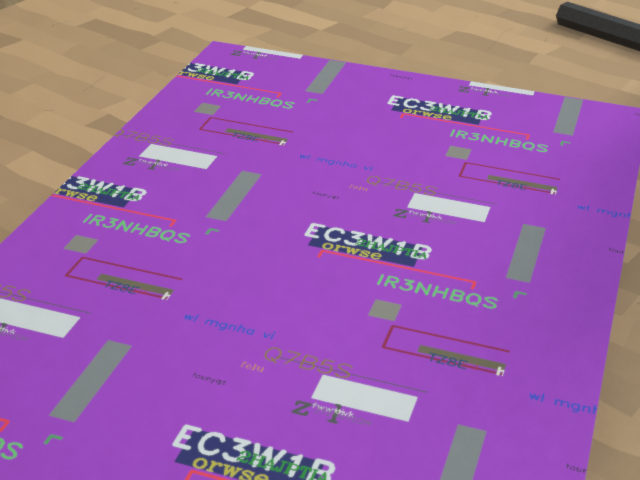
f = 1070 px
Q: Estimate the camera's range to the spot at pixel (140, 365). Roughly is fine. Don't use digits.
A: Twenty-three centimetres
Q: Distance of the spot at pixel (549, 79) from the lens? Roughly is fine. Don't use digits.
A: Thirty-nine centimetres
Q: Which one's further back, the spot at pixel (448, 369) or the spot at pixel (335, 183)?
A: The spot at pixel (335, 183)
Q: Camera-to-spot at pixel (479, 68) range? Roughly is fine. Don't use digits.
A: Forty centimetres
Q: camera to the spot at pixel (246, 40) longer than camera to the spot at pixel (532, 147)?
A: Yes
